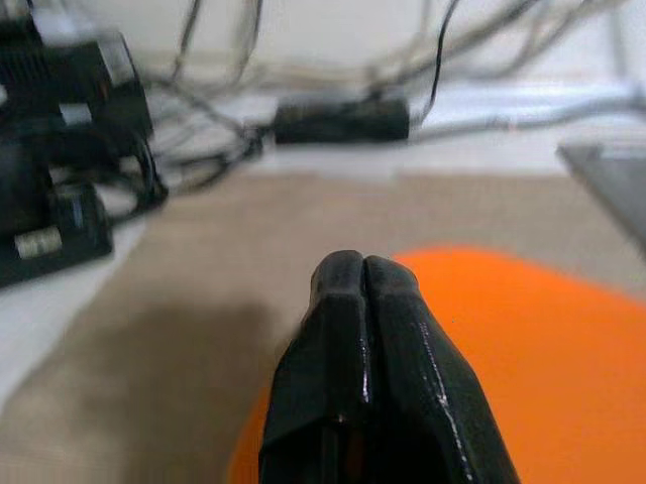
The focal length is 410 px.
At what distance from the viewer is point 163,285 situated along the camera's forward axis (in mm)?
259

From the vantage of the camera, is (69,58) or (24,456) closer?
(24,456)

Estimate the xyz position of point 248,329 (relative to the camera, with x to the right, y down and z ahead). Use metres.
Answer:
(-0.043, 0.047, 0.223)

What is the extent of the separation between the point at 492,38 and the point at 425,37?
6.6 cm

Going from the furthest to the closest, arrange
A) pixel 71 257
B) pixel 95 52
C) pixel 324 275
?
pixel 95 52, pixel 71 257, pixel 324 275

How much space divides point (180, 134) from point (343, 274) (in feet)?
1.342

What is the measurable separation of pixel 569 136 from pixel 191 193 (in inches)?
14.14

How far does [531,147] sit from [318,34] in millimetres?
236

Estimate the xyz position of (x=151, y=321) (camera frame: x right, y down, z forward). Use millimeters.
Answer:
(-101, 44, 234)

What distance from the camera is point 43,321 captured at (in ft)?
0.792

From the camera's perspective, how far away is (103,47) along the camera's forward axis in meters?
0.379

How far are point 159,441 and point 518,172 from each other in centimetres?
32.4

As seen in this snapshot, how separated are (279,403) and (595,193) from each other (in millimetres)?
335

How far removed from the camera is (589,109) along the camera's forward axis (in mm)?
413

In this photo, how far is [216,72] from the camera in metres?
0.435

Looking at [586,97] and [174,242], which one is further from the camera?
[586,97]

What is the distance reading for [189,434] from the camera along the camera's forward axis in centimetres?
17.7

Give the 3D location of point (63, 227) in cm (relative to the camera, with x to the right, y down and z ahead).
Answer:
(-17.9, -1.2, 27.5)

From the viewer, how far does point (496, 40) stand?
39.8 centimetres

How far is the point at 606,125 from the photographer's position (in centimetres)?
40.3

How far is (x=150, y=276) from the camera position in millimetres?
266

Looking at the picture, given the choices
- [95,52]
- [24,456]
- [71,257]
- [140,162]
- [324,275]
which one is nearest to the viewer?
[324,275]

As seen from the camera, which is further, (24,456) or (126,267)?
(126,267)
